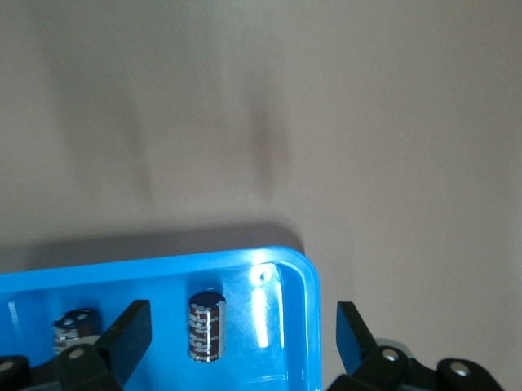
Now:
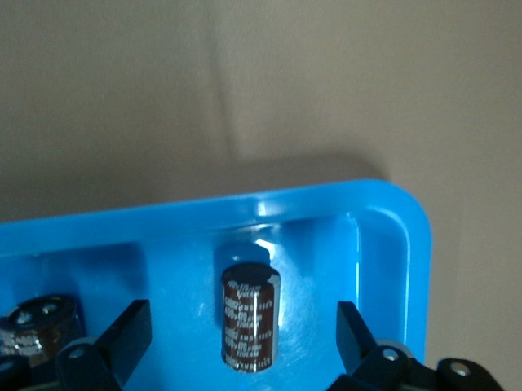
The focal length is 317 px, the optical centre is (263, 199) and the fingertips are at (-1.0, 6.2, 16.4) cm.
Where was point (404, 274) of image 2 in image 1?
[303, 309]
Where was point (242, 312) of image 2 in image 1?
[199, 323]
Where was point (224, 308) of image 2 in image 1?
[189, 320]
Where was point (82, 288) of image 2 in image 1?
[102, 305]
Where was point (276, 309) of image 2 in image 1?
[221, 322]
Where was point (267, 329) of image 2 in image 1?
[214, 335]
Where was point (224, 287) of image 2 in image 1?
[189, 308]
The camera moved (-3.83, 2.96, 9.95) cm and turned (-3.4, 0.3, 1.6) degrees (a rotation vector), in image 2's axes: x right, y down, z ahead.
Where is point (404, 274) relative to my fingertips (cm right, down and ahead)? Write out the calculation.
Match in image 1: (303, 309)
Lens distortion: small
Corrected for the turn = (303, 309) rotated by (3.4, -0.3, -1.6) degrees = (303, 287)
Parallax in x = 303 - 404 = -101 px
Pixels from centre = 303 - 263 = 40 px
Depth = (focal length * move right - pixels from centre * move ahead) / parallax = (317 * (-3.83) - 40 * 9.95) / (-101) = (-1214.11 - 398) / (-101) = -1612.11 / (-101) = 16.0 cm
Right of the camera = (x - centre x) * depth / focal length = (404 - 263) * 16.0 / 317 = 7.1 cm
Down from the camera = (y - centre y) * depth / focal length = (274 - 199) * 16.0 / 317 = 3.8 cm
From the fingertips = (right, down, depth) - fingertips = (7.1, 3.8, 16.0) - (-1.0, 6.2, 16.4) = (8.1, -2.4, -0.4) cm
Between the fingers? no
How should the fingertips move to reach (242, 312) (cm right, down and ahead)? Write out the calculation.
Match in image 1: (199, 323)
Lens distortion: small
Corrected for the turn = (199, 323) rotated by (3.4, -0.3, -1.6) degrees = (202, 304)
Parallax in x = 202 - 242 = -40 px
Pixels from centre = 202 - 263 = -61 px
Depth = (focal length * move right - pixels from centre * move ahead) / parallax = (317 * (-3.83) - (-61) * 9.95) / (-40) = (-1214.11 - (-606.95)) / (-40) = -607.16 / (-40) = 15.2 cm
Right of the camera = (x - centre x) * depth / focal length = (242 - 263) * 15.2 / 317 = -1.0 cm
Down from the camera = (y - centre y) * depth / focal length = (312 - 199) * 15.2 / 317 = 5.4 cm
From the fingertips = (right, down, depth) - fingertips = (-1.0, 5.4, 15.2) - (-1.0, 6.2, 16.4) = (0.0, -0.8, -1.2) cm
Between the fingers? yes
